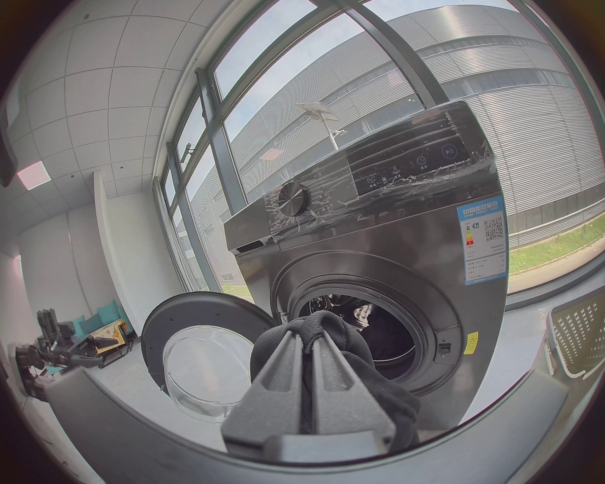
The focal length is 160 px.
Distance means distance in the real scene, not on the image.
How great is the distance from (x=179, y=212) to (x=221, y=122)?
2048 mm

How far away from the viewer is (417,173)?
161 mm

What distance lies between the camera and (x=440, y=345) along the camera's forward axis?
0.672 ft

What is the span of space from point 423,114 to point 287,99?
3.738 feet

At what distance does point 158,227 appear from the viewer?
2.784m

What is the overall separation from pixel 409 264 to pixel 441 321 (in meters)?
0.121

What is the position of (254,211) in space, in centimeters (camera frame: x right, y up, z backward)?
(-10.9, 6.8, -35.5)

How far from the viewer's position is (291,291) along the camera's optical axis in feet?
1.225

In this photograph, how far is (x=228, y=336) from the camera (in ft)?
1.183

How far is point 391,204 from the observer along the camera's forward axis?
192mm

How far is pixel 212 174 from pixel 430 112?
199.1 centimetres

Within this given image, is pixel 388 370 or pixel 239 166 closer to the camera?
pixel 388 370

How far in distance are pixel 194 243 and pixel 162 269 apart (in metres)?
1.352

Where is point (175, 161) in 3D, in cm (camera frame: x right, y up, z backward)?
(-217.0, 136.3, -216.7)

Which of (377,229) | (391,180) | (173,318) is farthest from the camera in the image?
(173,318)

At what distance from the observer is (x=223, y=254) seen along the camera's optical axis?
6.227ft

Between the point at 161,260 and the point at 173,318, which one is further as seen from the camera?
the point at 161,260

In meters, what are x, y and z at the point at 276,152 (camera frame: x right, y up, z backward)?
(-0.189, 0.637, -1.068)

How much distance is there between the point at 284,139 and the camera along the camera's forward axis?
1002 mm

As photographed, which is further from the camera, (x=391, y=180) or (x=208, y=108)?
(x=208, y=108)

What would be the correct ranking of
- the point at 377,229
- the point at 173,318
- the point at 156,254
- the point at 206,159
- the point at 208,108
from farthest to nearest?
the point at 156,254 → the point at 206,159 → the point at 208,108 → the point at 173,318 → the point at 377,229

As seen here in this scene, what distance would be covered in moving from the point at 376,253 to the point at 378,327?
35.8 centimetres

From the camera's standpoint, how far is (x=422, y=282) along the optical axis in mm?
201
